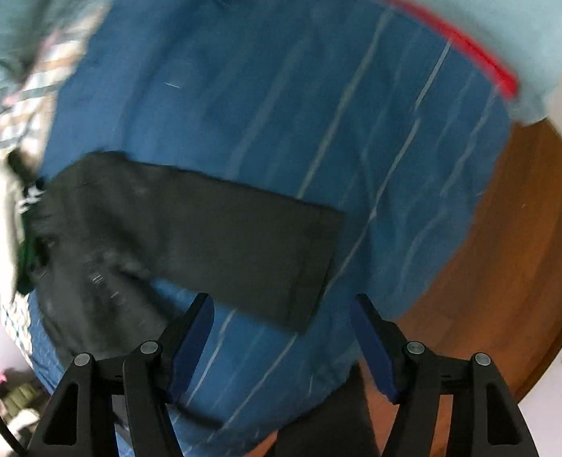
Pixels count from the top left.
Between the spot at 256,118 and the spot at 208,121, how far is it?
A: 0.039 metres B: 0.013 metres C: 0.007 metres D: 0.022 metres
Answer: A: 0.039 metres
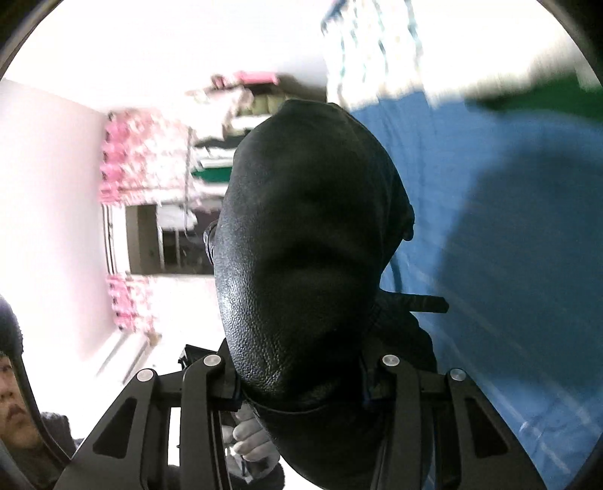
Between the spot at 201,306 and the spot at 361,130, how far is it?
A: 4.691 metres B: 2.331 metres
Answer: B: 2.331 metres
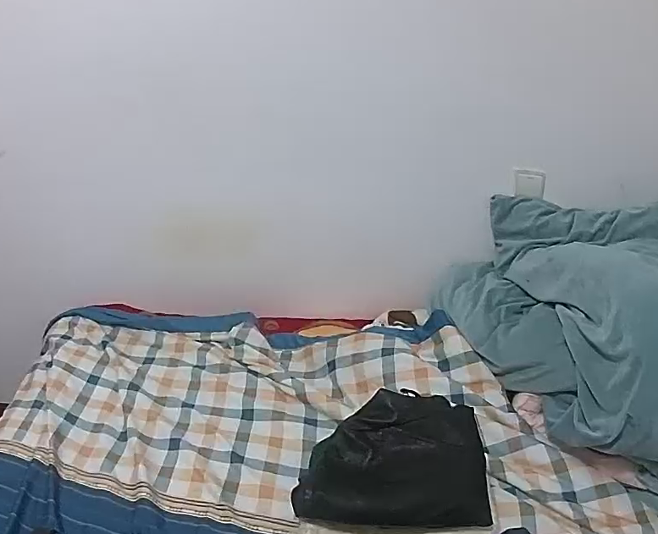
Between the spot at 282,422 and the spot at 613,79, how far is it?
A: 2.319 metres B: 4.727 metres C: 1.138 metres
Answer: C: 1.138 metres
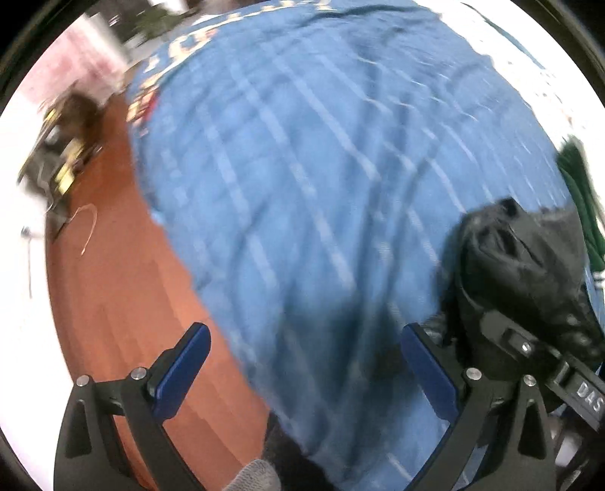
Between the spot at 334,206 and the spot at 171,331, how far is it?
A: 0.698 metres B: 1.301 metres
Answer: A: 0.698 metres
